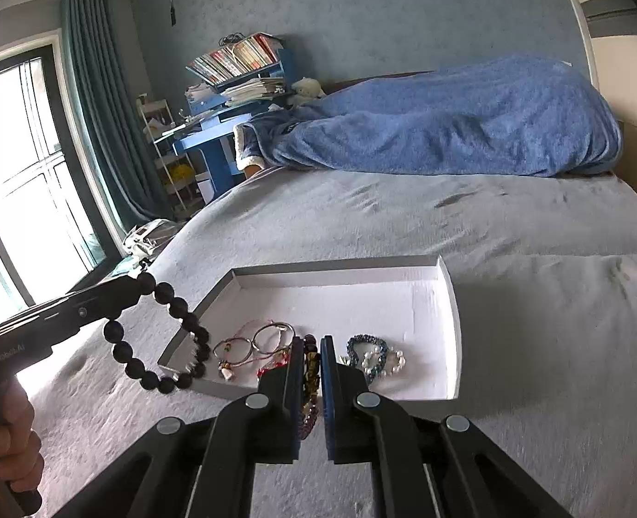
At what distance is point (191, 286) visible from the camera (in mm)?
456

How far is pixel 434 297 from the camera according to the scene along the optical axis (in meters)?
0.300

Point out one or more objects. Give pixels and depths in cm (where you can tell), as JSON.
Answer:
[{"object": "bed", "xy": [544, 344], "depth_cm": 20.4}, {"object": "black bead bracelet", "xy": [161, 335]}, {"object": "white tray", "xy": [450, 326], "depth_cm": 23.4}]

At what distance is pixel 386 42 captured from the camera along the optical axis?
1.245 meters

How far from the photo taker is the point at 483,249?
366 millimetres

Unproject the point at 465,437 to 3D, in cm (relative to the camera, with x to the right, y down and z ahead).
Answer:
(4.0, 4.7, 5.8)

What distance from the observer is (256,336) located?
317mm

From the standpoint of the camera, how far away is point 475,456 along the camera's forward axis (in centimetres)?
5.1

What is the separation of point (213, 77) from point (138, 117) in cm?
69.6

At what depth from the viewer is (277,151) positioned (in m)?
0.968

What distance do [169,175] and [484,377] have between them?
2279 mm

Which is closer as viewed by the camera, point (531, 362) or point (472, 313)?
point (531, 362)

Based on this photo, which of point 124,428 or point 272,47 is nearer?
point 124,428

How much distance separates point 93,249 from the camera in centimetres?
162.3

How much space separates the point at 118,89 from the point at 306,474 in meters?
2.352

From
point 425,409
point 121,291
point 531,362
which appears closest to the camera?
point 121,291

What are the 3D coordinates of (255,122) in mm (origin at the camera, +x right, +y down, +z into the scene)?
(-239, -533, 996)

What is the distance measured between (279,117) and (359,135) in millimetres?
404
